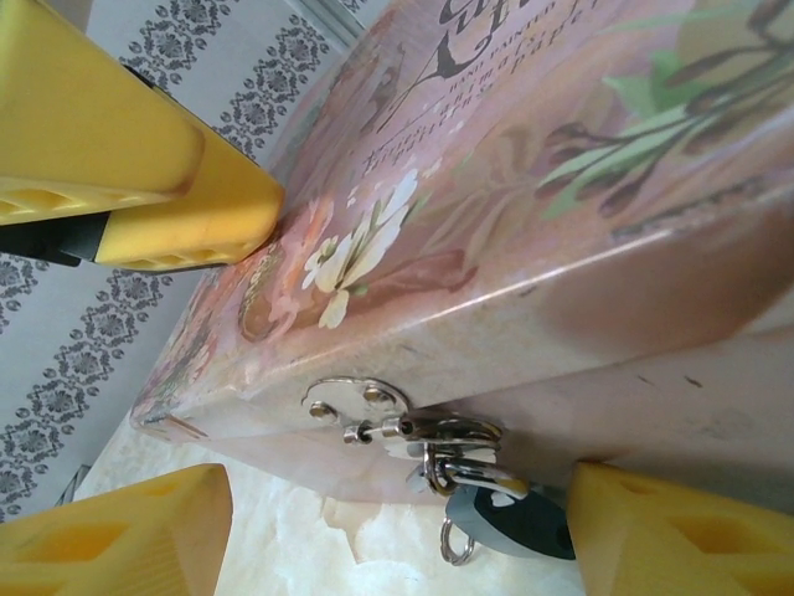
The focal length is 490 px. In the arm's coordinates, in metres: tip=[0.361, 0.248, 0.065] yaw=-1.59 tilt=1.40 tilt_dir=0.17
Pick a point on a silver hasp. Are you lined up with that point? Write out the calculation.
Silver hasp: pixel (360, 401)
Going straight down, the gripper lands at: (463, 518)
Gap right in the image ≈ 0.011 m (measured in the arm's xy plane; from this camera angle, the point appears left of the landing spot)
Gap up in the image ≈ 0.002 m
Image right, in the arm's axes = (cos(yaw), sin(yaw)) = (cos(-1.59), sin(-1.59)) = (-0.019, -1.000)
Image up, in the arm's axes = (-sin(yaw), cos(yaw)) = (1.000, -0.019)
Move = gap right · image right + gap up · image up = 0.011 · (-0.019, -1.000) + 0.002 · (1.000, -0.019) = (0.002, -0.011) m
Goal = tip + move = (0.361, 0.248) + (0.002, -0.011) = (0.363, 0.237) m
Distance to move = √(0.002² + (-0.011)²) = 0.011 m
Lined up (within 0.02 m)? 0.011 < 0.02, so yes
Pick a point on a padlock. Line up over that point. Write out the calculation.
Padlock: pixel (515, 522)
Going straight down, the gripper lands at: (463, 518)
Gap right in the image ≈ 0.007 m
Gap up in the image ≈ -0.001 m
Image right, in the arm's axes = (cos(yaw), sin(yaw)) = (cos(-1.59), sin(-1.59)) = (-0.019, -1.000)
Image up, in the arm's axes = (-sin(yaw), cos(yaw)) = (1.000, -0.019)
Move = gap right · image right + gap up · image up = 0.007 · (-0.019, -1.000) + (-0.001) · (1.000, -0.019) = (-0.001, -0.007) m
Goal = tip + move = (0.361, 0.248) + (-0.001, -0.007) = (0.360, 0.241) m
Distance to move = √((-0.001)² + (-0.007)²) = 0.007 m
Lined up before the move (within 0.02 m)? 0.007 < 0.02, so yes
